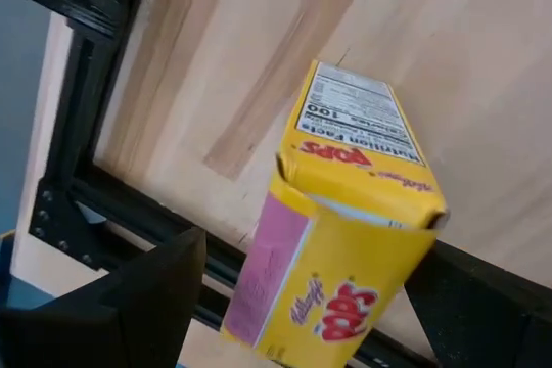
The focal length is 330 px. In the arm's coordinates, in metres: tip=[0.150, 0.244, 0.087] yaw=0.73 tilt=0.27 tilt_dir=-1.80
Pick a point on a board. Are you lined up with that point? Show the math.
Board: pixel (488, 64)
Where the gripper would land: (305, 244)
Offset right in the picture ~ 0.071 m
Offset up in the picture ~ 0.045 m
Picture right, in the arm's axes = (cos(yaw), sin(yaw)) = (cos(0.73), sin(0.73)) = (0.745, 0.667)
Picture up, in the arm's axes = (-sin(yaw), cos(yaw)) = (-0.667, 0.745)
Move = offset right * picture right + offset up * picture up = 0.071 * (0.745, 0.667) + 0.045 * (-0.667, 0.745) = (0.023, 0.081) m
Target = tip + move = (0.150, 0.244) + (0.023, 0.081) = (0.173, 0.325) m
Length of the move = sqrt(0.023**2 + 0.081**2) = 0.084 m
Lined up (within 0.02 m)? 0.084 >= 0.02, so no
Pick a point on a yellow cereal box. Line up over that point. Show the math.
Yellow cereal box: pixel (353, 211)
Where the gripper would land: (305, 244)
Offset right in the picture ~ 0.012 m
Offset up in the picture ~ 0.032 m
Picture right, in the arm's axes = (cos(yaw), sin(yaw)) = (cos(0.73), sin(0.73)) = (0.745, 0.667)
Picture up, in the arm's axes = (-sin(yaw), cos(yaw)) = (-0.667, 0.745)
Move = offset right * picture right + offset up * picture up = 0.012 * (0.745, 0.667) + 0.032 * (-0.667, 0.745) = (-0.012, 0.032) m
Target = tip + move = (0.150, 0.244) + (-0.012, 0.032) = (0.138, 0.276) m
Length of the move = sqrt((-0.012)**2 + 0.032**2) = 0.034 m
Already lined up (within 0.02 m)? 0.034 >= 0.02, so no
